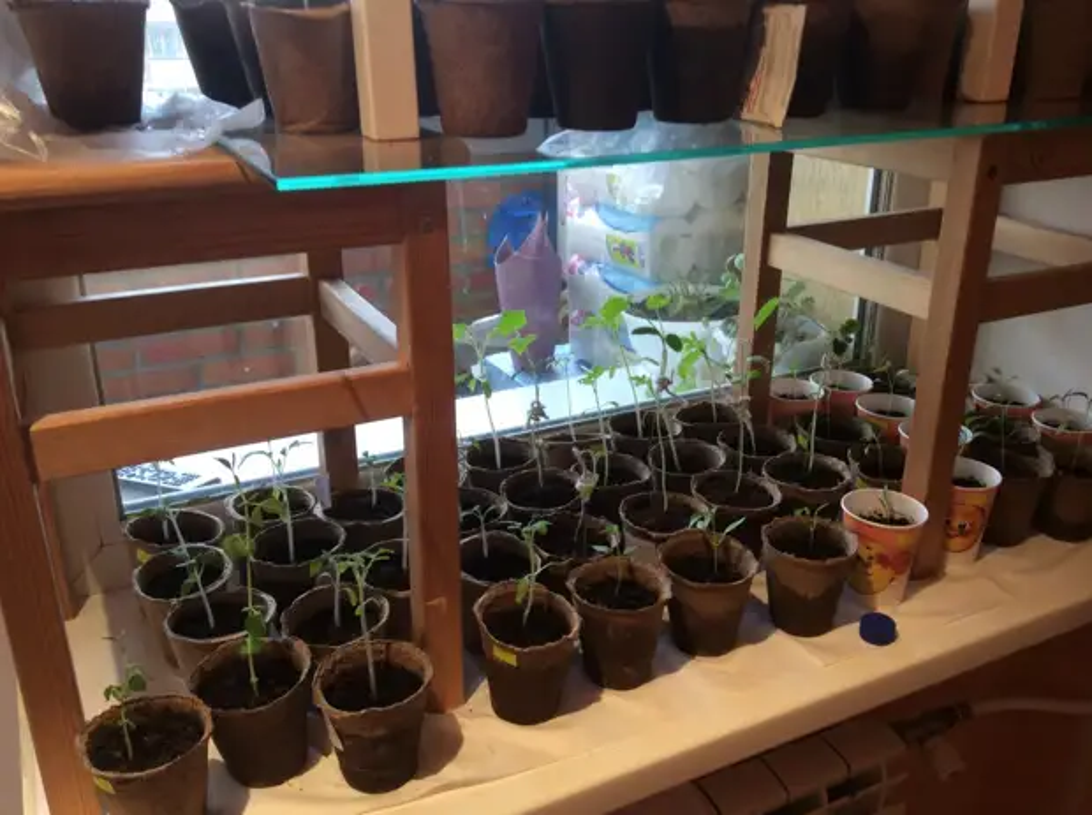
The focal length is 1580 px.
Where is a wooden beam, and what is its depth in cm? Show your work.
Pixel: (432, 437)
Edges: (421, 189), (442, 706)
Size in pixels = √((442 - 421)² + (706 - 189)²) = 517 px
True size ≈ 34.4 cm
Distance from the camera = focal length · true size / size in pixels = 1580 · 34.4 / 517 = 105.1 cm
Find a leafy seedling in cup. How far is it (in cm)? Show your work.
Pixel: (481, 352)
Edges: (497, 469), (502, 312)
Size in pixels = √((502 - 497)² + (469 - 312)²) = 157 px
True size ≈ 12.5 cm
Distance from the camera = focal length · true size / size in pixels = 1580 · 12.5 / 157 = 125.8 cm
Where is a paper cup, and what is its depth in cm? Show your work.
Pixel: (881, 546)
Edges: (881, 490), (881, 608)
Size in pixels = 608 - 490 = 118 px
True size ≈ 9.2 cm
Distance from the camera = focal length · true size / size in pixels = 1580 · 9.2 / 118 = 123.2 cm
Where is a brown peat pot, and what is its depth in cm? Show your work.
Pixel: (376, 717)
Edges: (374, 641), (377, 791)
Size in pixels = √((377 - 374)² + (791 - 641)²) = 150 px
True size ≈ 10.1 cm
Distance from the camera = focal length · true size / size in pixels = 1580 · 10.1 / 150 = 106.4 cm
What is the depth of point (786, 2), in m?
1.102
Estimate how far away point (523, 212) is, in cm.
150.2
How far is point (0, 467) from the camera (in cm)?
94.5
